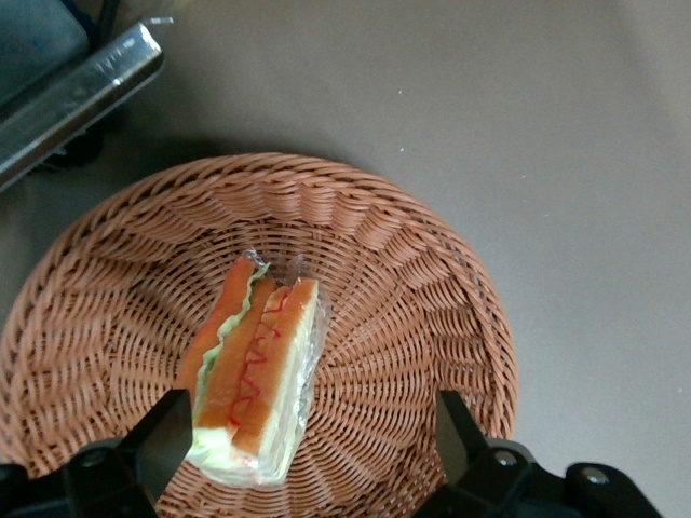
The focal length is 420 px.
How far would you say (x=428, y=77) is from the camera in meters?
0.268

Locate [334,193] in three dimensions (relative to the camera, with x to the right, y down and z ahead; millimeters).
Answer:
(-8, -39, 229)

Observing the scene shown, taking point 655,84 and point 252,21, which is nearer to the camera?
point 252,21

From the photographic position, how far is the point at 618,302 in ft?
1.034

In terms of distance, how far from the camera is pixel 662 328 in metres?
0.324

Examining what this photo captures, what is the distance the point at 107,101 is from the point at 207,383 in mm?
130

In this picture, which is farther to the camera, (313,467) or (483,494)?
(313,467)

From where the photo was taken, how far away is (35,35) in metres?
0.196

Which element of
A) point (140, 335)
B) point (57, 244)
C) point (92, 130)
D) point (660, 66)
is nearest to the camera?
point (57, 244)

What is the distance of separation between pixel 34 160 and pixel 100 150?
2.45 inches

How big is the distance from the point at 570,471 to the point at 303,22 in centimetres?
26.2

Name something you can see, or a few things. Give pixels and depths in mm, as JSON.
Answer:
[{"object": "basket", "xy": [421, 281], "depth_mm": 264}, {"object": "sandwich", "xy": [251, 368], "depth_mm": 181}]

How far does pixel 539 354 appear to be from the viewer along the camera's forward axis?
12.41 inches

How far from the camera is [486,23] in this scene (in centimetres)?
26.6

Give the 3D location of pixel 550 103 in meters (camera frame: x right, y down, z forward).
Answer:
(0.136, -0.109, 0.281)

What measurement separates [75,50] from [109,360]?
17.9 centimetres

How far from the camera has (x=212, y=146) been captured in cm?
26.0

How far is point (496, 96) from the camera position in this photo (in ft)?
0.904
